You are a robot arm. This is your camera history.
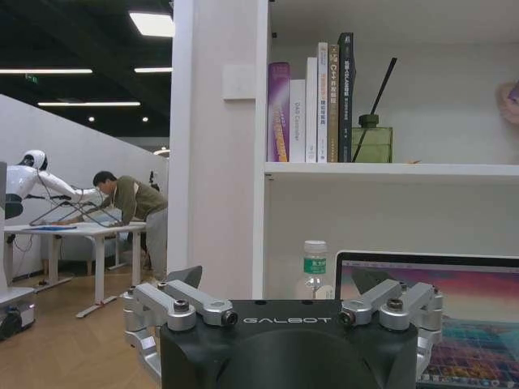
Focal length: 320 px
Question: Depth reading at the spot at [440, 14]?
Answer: 0.65m, roughly.

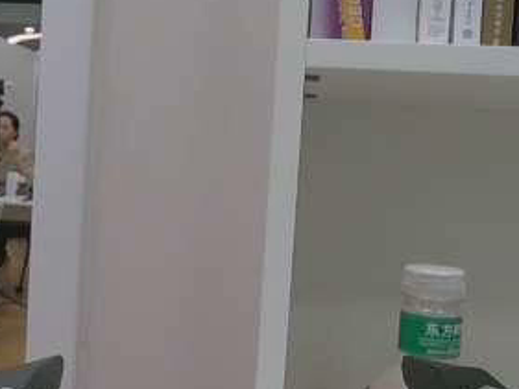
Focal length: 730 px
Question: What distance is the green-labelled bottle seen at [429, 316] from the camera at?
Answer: 0.48m.

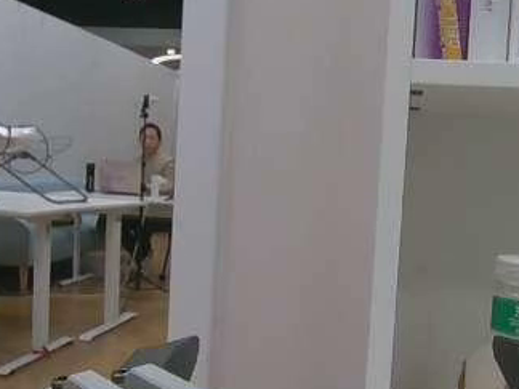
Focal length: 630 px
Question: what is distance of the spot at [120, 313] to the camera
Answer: It's roughly 4.06m from the lens.

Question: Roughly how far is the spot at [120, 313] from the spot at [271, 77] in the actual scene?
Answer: Around 3.56m, point to point.

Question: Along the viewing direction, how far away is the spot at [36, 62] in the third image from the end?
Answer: Roughly 6.08m from the viewpoint.

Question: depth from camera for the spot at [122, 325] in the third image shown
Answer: The depth is 3.77m.

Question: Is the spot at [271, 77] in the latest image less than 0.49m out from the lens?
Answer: no

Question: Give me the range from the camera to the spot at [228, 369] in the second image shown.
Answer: Roughly 0.72m from the viewpoint.

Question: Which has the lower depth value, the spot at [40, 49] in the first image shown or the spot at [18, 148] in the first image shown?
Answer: It looks like the spot at [18, 148] in the first image shown is nearer.

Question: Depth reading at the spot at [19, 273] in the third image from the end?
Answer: Depth: 3.81m.

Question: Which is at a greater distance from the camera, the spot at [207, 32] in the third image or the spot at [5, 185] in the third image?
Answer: The spot at [5, 185] in the third image is farther.

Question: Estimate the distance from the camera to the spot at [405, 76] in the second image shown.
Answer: It's 0.48m away.

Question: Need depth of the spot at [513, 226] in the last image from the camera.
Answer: The spot at [513, 226] in the last image sits about 0.66m away.

